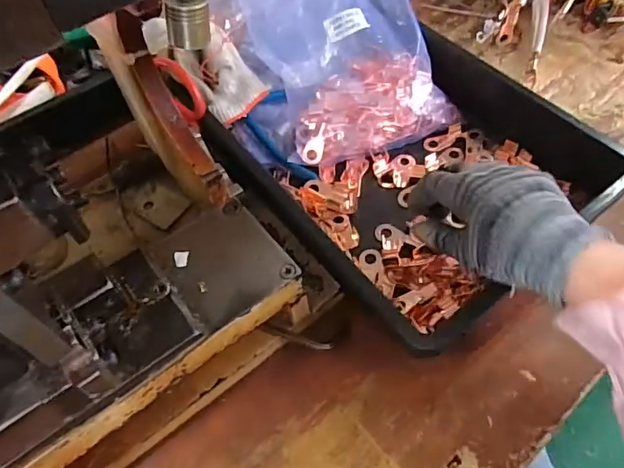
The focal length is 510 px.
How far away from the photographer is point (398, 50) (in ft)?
1.625

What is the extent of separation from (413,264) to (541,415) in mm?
144

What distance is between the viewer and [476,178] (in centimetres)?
32.7

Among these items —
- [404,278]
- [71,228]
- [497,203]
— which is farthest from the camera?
[404,278]

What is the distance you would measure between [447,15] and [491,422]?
0.478 metres

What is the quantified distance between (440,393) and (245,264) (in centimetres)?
17.2

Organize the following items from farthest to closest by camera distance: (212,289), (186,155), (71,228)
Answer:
(186,155), (212,289), (71,228)

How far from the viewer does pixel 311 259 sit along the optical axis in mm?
434

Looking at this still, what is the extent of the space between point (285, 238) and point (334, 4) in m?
0.258

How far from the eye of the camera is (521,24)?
0.589 metres

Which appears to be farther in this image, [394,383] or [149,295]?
[394,383]

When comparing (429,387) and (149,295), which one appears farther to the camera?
(429,387)

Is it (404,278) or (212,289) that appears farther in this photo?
(404,278)

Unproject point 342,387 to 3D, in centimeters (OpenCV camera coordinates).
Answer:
(2.3, 11.4, 38.7)

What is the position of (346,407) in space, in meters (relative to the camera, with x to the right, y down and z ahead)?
(0.026, 0.126, 0.378)

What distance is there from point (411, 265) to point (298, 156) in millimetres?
152

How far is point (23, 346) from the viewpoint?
0.749 ft

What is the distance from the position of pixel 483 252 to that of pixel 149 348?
217 millimetres

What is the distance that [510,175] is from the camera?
0.328m

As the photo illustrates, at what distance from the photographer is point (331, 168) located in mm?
492

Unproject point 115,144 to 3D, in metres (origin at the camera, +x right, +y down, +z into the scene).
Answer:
(-0.211, -0.097, 0.548)

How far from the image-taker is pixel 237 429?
0.375m

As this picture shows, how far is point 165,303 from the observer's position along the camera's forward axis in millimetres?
335
